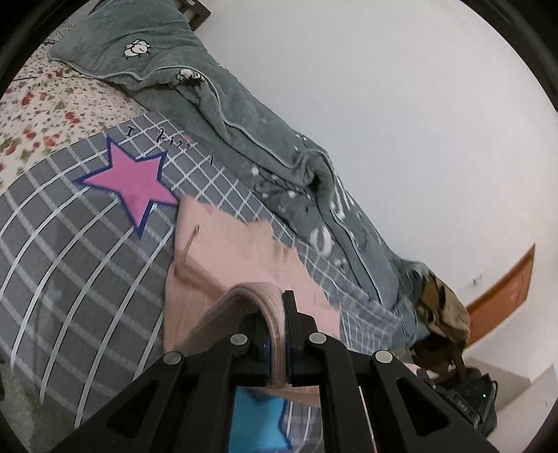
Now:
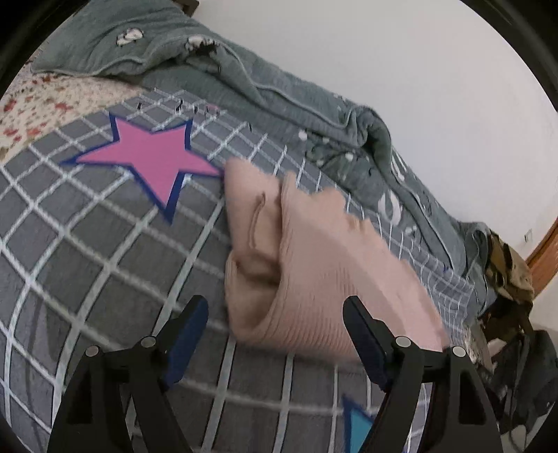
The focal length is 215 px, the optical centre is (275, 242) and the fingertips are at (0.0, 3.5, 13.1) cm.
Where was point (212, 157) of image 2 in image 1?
[174, 188]
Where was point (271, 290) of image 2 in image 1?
[198, 294]
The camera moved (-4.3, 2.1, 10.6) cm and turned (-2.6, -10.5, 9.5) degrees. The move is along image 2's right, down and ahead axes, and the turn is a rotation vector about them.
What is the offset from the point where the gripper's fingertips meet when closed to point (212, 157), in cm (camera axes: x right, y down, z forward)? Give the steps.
Match in image 1: (174, 188)
Lens distortion: noticeable, but triangulation still works here
With the camera's turn undone = (174, 188) rotated by (2.6, 10.5, -9.5) degrees = (210, 195)
Parallax in y = 195 − 157 = 38 px
Pixels from centre = 195 − 242 = -47 px
Depth = (focal length × move down − pixels from centre × move ahead) ÷ parallax = (215 × 2.1 − (-47) × 10.6) ÷ 38 = (451.5 − (-498.2)) ÷ 38 = 949.7 ÷ 38 = 25.0 cm
Right of the camera ≈ -8.0 cm
Down from the camera ≈ -10.8 cm
From the fingertips = (right, down, depth) − fingertips = (-8.0, -10.8, 25.0) − (0.0, 3.5, 13.1) = (-8.0, -14.3, 11.9) cm
Between the fingers? no
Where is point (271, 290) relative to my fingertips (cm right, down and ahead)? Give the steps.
Match in image 1: (198, 294)
Lens distortion: too large to triangulate
Depth by eye ≈ 14.3 cm
Right of the camera = (x − centre x) × depth ÷ focal length = (271 − 275) × 14.3 ÷ 215 = -0.3 cm
Down from the camera = (y − centre y) × depth ÷ focal length = (290 − 242) × 14.3 ÷ 215 = 3.2 cm
From the fingertips = (right, down, depth) − fingertips = (-0.3, 3.2, 14.3) − (0.0, 3.5, 13.1) = (-0.3, -0.3, 1.2) cm
Between the fingers? maybe
